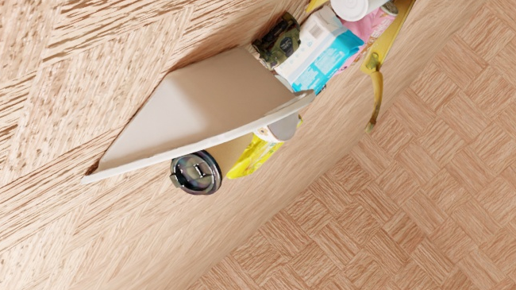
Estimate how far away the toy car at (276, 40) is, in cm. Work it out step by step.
Edge pixels: (259, 59), (298, 23)
Real span parallel to the image plane ~ 7.8 cm
Apparent span = sqrt((298 - 259)**2 + (59 - 23)**2) = 53 px
Focal length ~ 730 px
Depth = focal length * real span / apparent span = 730 * 7.8 / 53 = 107.4 cm
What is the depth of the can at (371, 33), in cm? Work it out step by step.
Edge pixels: (397, 11), (352, 61)
Real span parallel to the image plane ~ 13.1 cm
Apparent span = sqrt((397 - 352)**2 + (61 - 11)**2) = 67 px
Depth = focal length * real span / apparent span = 730 * 13.1 / 67 = 142.7 cm
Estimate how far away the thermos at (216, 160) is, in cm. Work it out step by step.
Edge pixels: (169, 167), (253, 139)
Real span parallel to the image plane ~ 14.4 cm
Apparent span = sqrt((253 - 169)**2 + (167 - 139)**2) = 89 px
Depth = focal length * real span / apparent span = 730 * 14.4 / 89 = 118.1 cm
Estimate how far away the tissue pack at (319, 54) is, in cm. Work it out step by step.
Edge pixels: (343, 23), (286, 82)
Real span parallel to the image plane ~ 13.1 cm
Apparent span = sqrt((343 - 286)**2 + (82 - 23)**2) = 82 px
Depth = focal length * real span / apparent span = 730 * 13.1 / 82 = 116.6 cm
